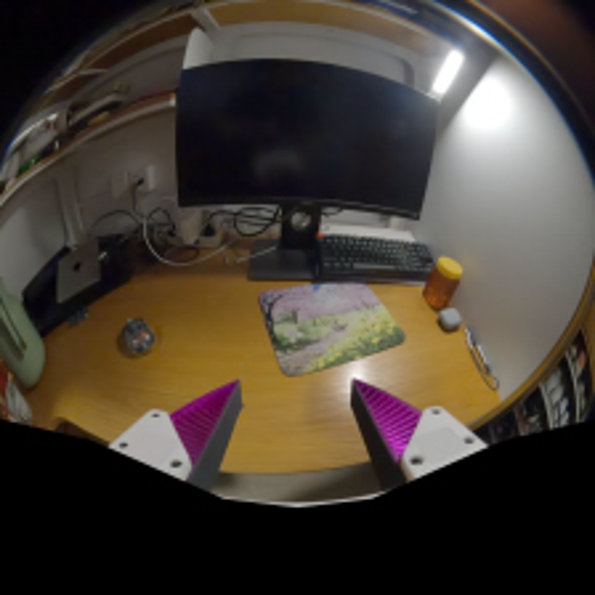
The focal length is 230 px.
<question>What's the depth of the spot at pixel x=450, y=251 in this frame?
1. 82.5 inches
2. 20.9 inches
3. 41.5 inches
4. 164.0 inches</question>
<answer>2</answer>
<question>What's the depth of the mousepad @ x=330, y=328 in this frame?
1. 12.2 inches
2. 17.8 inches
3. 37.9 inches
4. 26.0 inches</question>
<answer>2</answer>
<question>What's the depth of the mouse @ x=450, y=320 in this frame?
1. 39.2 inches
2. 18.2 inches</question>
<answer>2</answer>
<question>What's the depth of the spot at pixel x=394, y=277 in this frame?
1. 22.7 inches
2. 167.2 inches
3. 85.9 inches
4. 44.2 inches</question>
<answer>1</answer>
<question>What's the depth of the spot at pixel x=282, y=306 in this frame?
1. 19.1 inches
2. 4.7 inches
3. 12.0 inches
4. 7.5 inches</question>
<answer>1</answer>
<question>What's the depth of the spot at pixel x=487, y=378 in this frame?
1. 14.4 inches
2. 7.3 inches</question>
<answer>1</answer>
